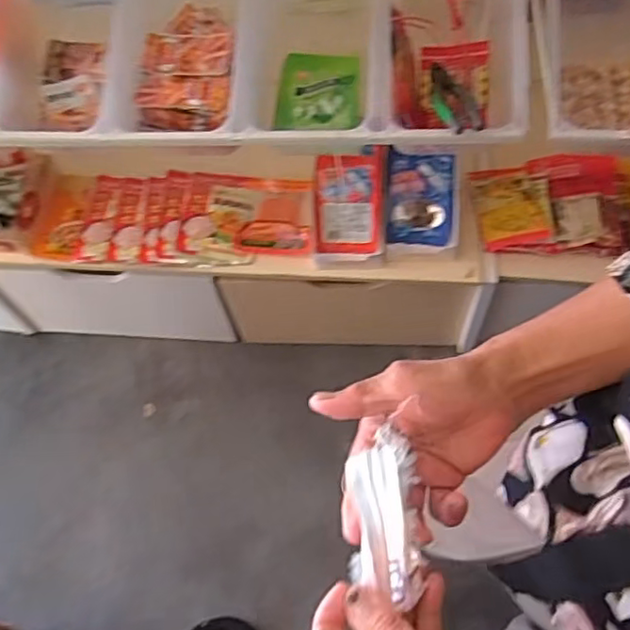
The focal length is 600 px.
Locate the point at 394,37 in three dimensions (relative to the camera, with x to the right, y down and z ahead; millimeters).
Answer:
(114, -400, 843)

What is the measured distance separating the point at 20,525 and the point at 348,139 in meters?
1.058

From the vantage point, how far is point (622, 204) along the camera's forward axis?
3.463 ft

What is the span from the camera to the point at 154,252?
3.631 feet

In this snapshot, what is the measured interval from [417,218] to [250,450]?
1.965 ft

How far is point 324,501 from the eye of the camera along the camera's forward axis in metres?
1.239

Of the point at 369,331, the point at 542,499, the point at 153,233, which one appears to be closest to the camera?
the point at 542,499

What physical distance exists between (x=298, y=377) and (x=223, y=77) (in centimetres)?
66.9

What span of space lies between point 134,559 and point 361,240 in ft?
2.476

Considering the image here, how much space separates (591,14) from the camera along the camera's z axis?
94.3cm

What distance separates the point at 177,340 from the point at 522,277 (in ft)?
2.549

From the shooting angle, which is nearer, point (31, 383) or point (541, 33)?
point (541, 33)

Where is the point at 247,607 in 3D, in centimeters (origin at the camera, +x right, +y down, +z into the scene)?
(-12.7, 54.6, 117.6)

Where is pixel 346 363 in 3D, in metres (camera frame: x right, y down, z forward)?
(0.069, 0.104, 1.347)

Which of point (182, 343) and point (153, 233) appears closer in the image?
point (153, 233)

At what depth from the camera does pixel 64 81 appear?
100.6 centimetres

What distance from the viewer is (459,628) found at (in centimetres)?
110.3

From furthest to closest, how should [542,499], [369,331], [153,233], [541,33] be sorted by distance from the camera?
[369,331], [153,233], [541,33], [542,499]

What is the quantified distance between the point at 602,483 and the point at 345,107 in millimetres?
712

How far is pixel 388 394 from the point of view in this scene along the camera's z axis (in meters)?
0.364

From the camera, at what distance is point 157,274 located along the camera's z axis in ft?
3.782

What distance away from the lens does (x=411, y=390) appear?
358mm

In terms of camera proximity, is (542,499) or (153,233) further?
(153,233)
